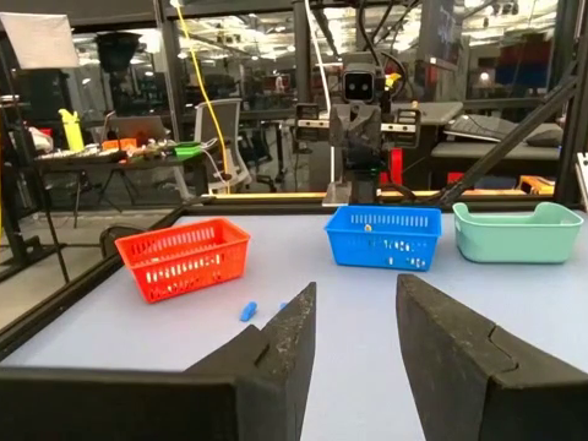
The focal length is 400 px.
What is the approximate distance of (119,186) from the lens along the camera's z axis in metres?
3.765

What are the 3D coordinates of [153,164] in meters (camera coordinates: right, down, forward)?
(-0.681, -0.271, 1.963)

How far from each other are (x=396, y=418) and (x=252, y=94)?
10.869 feet

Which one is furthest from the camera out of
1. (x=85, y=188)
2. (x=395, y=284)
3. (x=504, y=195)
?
(x=85, y=188)

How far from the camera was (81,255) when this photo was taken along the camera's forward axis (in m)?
2.856

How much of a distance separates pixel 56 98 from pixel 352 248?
326.1 centimetres

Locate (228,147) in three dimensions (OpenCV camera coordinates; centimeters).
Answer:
(-45.0, -50.5, 277.9)

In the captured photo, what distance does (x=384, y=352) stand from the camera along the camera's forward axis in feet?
1.214

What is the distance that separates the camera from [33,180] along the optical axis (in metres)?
2.395

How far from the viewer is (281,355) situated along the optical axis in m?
0.062

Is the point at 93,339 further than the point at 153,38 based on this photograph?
No

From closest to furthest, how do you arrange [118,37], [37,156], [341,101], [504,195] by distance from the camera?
[341,101] < [504,195] < [37,156] < [118,37]

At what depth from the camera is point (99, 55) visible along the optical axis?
318.7cm

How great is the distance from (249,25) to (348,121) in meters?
3.039

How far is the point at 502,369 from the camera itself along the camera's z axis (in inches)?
2.24

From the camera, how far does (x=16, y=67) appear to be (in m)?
2.681

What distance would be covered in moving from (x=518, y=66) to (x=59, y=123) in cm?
338.9

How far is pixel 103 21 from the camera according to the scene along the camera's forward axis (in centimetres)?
312.5

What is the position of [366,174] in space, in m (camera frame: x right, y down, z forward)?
(0.133, -0.083, 0.716)

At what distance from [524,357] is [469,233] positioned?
0.494 metres

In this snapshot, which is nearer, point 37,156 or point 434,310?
point 434,310

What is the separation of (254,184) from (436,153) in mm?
2521

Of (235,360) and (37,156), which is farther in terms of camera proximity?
(37,156)
